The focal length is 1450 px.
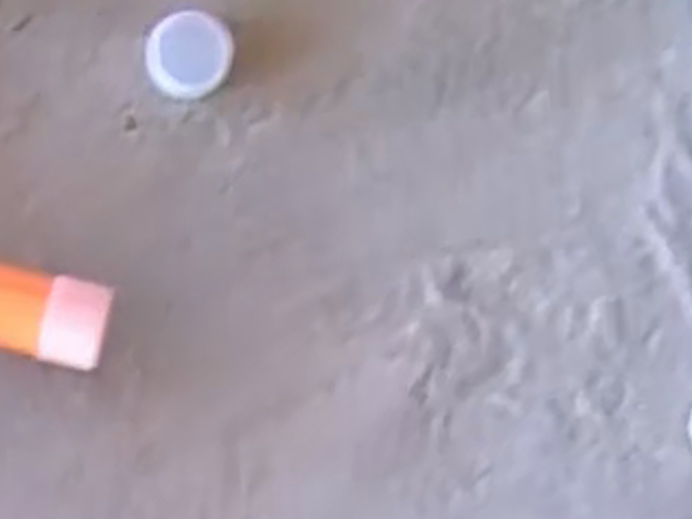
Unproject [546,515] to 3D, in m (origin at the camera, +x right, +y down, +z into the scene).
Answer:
(0.068, 0.088, 0.507)

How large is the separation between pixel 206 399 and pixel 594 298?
0.140 meters

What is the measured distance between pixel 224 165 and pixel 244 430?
0.301 ft

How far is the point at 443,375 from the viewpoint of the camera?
50.7 cm

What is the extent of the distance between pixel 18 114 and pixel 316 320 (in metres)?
0.125

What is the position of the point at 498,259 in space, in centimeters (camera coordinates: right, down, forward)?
(5.2, 0.0, 51.1)

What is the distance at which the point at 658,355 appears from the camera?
51.7cm

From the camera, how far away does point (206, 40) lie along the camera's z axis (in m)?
0.488

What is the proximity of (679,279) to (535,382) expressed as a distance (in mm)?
62

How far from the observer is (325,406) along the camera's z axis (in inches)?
19.84

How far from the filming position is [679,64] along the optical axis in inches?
20.59

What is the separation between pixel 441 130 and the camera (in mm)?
512

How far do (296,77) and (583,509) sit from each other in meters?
0.178

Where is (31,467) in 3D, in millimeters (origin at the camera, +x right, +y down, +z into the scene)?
(-107, 71, 487)

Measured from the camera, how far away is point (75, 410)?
1.604 ft

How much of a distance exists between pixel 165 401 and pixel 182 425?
10mm

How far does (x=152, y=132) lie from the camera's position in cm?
50.1

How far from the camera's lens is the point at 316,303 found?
505mm
